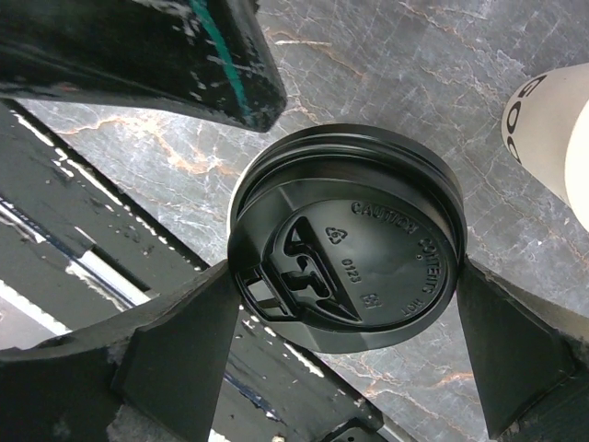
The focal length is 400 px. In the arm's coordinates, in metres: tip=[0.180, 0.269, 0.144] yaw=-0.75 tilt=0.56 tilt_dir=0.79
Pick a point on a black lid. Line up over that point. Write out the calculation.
Black lid: at (347, 248)
Where the gripper would land: (348, 267)
Error right in the image ≈ 0.000 m
Error up in the image ≈ 0.013 m
Image right, in the arm's axes = (cos(yaw), sin(yaw)) = (cos(-0.75), sin(-0.75)) = (0.732, -0.682)
Image up, in the arm's axes = (-sin(yaw), cos(yaw)) = (0.682, 0.732)
Move = error right × image right + error up × image up = 0.000 × (0.732, -0.682) + 0.013 × (0.682, 0.732) = (0.009, 0.010) m
Goal = tip + move = (0.180, 0.269) + (0.009, 0.010) = (0.189, 0.279) m
Length of the move = √(0.009² + 0.010²) = 0.013 m
Already lined up (within 0.02 m)? 0.013 < 0.02, so yes
